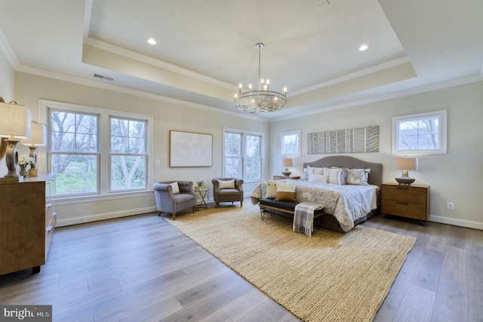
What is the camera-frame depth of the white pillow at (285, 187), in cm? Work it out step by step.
Edge pixels: (276, 186), (295, 187)
True span across the line of sight ≈ 39.3 cm
Span in the image = √((295 - 276)² + (187 - 186)²) = 19 px
Focal length ≈ 200 px
Depth = focal length × true span / span in the image = 200 × 39.3 / 19 = 413.7 cm
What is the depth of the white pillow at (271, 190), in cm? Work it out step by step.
Edge pixels: (272, 180), (271, 198)
True span across the line of sight ≈ 38.2 cm
Span in the image = √((272 - 271)² + (198 - 180)²) = 18 px
Depth = focal length × true span / span in the image = 200 × 38.2 / 18 = 424.4 cm
